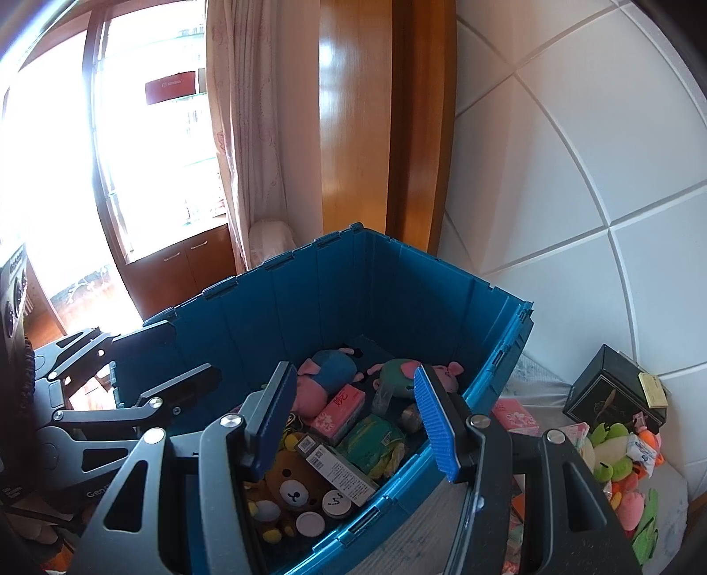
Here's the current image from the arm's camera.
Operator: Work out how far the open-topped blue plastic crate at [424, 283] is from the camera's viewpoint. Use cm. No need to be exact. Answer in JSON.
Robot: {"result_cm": 53}
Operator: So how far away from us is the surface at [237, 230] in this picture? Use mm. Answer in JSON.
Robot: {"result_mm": 1218}
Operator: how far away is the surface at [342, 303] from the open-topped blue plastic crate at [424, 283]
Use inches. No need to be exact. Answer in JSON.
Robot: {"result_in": 8}
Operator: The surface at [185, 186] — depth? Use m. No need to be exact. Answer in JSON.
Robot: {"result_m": 1.23}
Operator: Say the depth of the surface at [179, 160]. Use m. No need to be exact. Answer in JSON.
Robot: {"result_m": 1.12}
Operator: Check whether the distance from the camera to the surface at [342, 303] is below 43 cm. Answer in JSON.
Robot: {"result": false}
